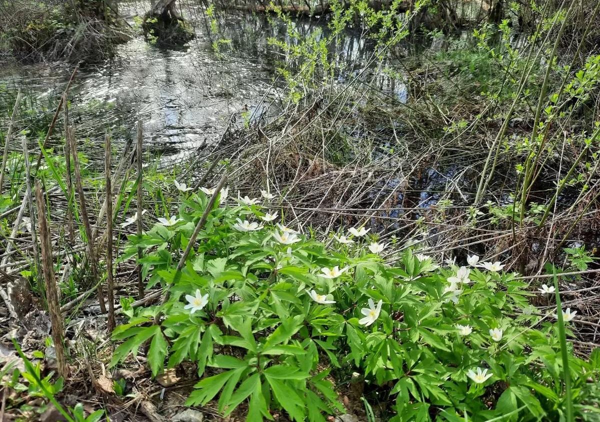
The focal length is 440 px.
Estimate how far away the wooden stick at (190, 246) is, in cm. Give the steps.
Edges: (225, 173), (162, 302)
Actual size ≈ 18.8 cm
Apparent size = √((225 - 162)² + (302 - 173)²) = 144 px
Depth = focal length × actual size / apparent size = 440 × 18.8 / 144 = 57.4 cm
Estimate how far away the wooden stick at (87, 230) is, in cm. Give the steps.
Edges: (68, 125), (102, 313)
Actual size ≈ 28.4 cm
Apparent size = √((102 - 68)² + (313 - 125)²) = 191 px
Depth = focal length × actual size / apparent size = 440 × 28.4 / 191 = 65.4 cm
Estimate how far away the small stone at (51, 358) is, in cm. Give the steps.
Edges: (49, 345), (52, 369)
Actual size ≈ 3.3 cm
Apparent size = √((52 - 49)² + (369 - 345)²) = 24 px
Depth = focal length × actual size / apparent size = 440 × 3.3 / 24 = 60.5 cm
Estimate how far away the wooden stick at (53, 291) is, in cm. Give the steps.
Edges: (36, 181), (64, 378)
Actual size ≈ 25.0 cm
Apparent size = √((64 - 36)² + (378 - 181)²) = 199 px
Depth = focal length × actual size / apparent size = 440 × 25.0 / 199 = 55.3 cm
